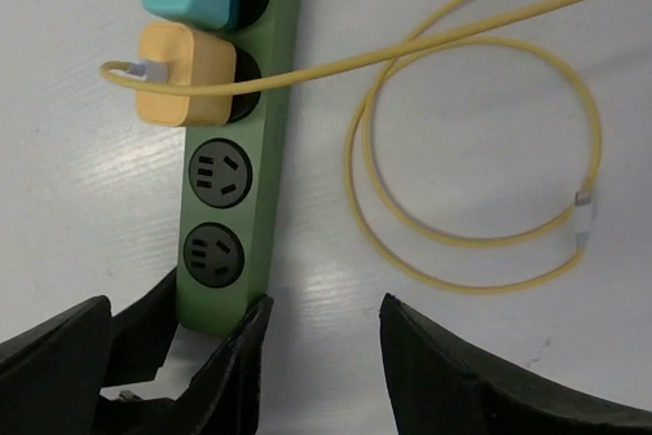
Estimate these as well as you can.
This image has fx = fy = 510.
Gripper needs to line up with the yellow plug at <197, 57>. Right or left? left
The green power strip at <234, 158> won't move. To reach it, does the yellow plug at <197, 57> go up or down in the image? down
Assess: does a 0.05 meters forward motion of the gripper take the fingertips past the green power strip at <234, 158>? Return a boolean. false
